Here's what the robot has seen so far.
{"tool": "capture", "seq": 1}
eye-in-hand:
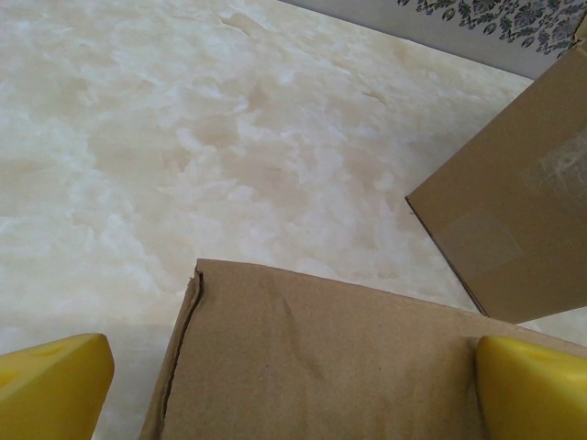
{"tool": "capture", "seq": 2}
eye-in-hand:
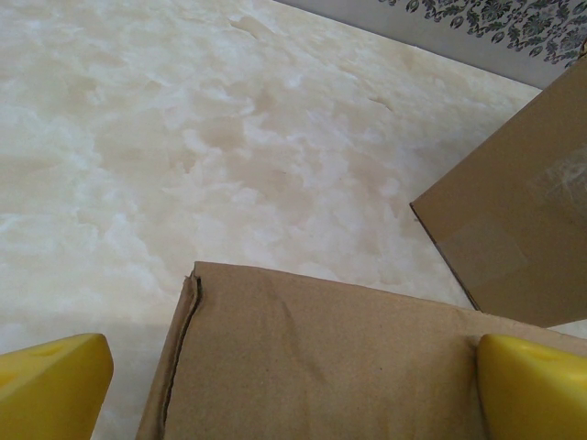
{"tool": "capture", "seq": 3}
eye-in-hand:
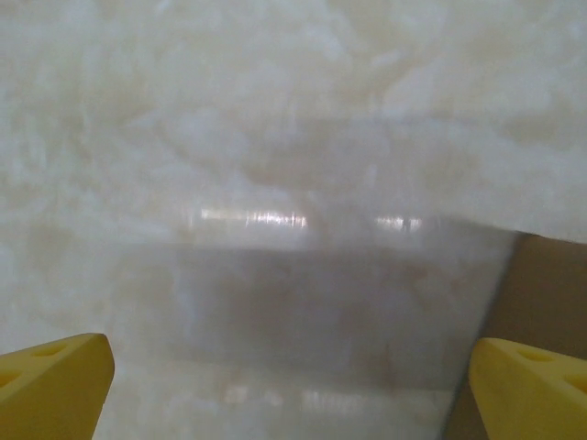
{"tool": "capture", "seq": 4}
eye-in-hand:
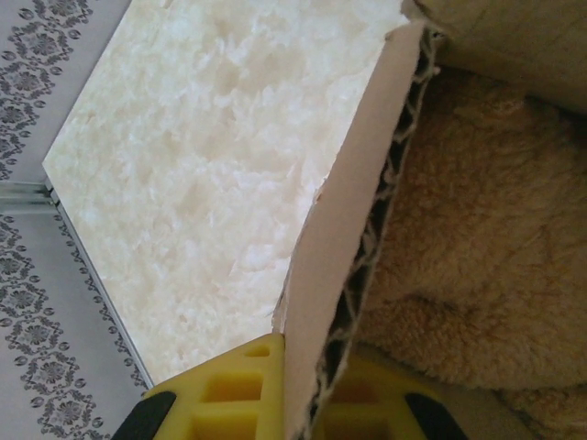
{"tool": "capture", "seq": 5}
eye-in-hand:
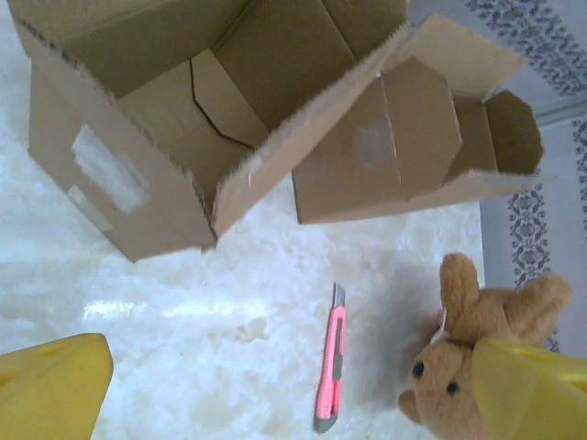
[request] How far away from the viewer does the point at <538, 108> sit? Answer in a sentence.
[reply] Its depth is about 75.2 centimeters.
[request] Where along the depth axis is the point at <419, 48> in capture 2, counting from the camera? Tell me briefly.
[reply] Somewhere near 44.0 centimeters.
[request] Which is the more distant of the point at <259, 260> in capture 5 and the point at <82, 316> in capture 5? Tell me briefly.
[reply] The point at <259, 260> in capture 5, by depth.
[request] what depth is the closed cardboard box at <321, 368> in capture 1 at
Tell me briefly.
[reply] Maybe 9.4 centimeters.
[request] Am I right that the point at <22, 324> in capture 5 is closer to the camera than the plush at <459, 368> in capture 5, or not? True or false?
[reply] True.
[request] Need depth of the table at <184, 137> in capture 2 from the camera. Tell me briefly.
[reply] About 26.2 centimeters from the camera.
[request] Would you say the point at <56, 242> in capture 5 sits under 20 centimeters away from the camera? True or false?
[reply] False.
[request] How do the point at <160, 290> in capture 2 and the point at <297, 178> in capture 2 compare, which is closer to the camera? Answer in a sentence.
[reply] The point at <160, 290> in capture 2 is nearer the lens.
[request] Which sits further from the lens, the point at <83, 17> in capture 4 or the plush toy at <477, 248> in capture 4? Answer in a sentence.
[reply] The more distant is the point at <83, 17> in capture 4.
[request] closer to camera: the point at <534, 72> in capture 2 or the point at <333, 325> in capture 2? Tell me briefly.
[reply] Going with the point at <333, 325> in capture 2.
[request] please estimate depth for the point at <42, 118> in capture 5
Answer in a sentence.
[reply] I'd say 22.6 centimeters.
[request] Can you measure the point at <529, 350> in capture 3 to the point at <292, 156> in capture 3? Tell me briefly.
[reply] Around 13.3 centimeters.
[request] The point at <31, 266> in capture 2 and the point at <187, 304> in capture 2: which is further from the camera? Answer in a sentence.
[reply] The point at <31, 266> in capture 2 is deeper.
